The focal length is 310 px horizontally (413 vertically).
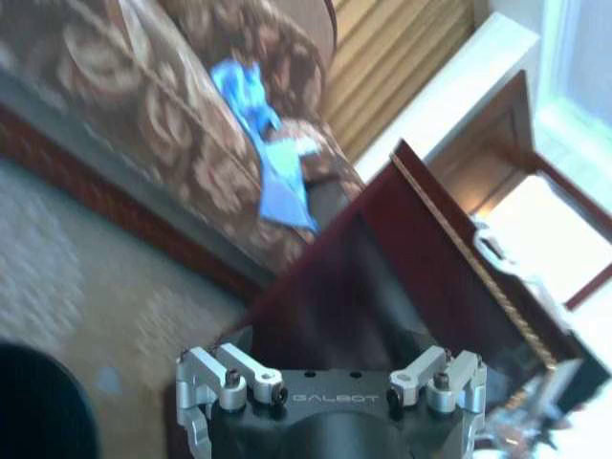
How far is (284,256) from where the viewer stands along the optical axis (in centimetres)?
120.2

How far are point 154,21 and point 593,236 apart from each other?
3.466 m

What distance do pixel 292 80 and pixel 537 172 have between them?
278.7 centimetres

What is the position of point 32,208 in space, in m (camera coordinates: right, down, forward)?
(-0.722, -0.047, 0.801)

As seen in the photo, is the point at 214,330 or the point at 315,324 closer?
the point at 315,324

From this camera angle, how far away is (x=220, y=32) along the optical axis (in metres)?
1.288

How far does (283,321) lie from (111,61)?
584mm

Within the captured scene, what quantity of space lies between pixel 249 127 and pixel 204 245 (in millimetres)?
376

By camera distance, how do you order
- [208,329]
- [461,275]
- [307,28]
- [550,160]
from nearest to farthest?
[461,275] < [208,329] < [307,28] < [550,160]

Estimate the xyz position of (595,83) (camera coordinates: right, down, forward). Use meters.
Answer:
(2.330, -0.920, 2.546)

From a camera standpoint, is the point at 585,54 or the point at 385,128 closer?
the point at 585,54

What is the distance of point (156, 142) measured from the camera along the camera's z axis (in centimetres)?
76.5

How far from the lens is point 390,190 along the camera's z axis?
754 millimetres

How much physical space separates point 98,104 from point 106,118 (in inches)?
0.99

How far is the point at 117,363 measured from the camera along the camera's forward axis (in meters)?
0.789

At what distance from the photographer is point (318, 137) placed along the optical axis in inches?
61.53

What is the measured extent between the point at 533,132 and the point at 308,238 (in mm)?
2869

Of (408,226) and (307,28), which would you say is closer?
(408,226)

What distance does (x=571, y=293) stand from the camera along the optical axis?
2.649 meters

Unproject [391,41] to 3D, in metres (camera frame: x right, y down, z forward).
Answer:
(0.783, -1.397, 3.015)

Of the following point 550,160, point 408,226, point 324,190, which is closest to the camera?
point 408,226

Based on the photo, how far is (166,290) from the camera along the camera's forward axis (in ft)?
3.584

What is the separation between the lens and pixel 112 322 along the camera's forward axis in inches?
32.96
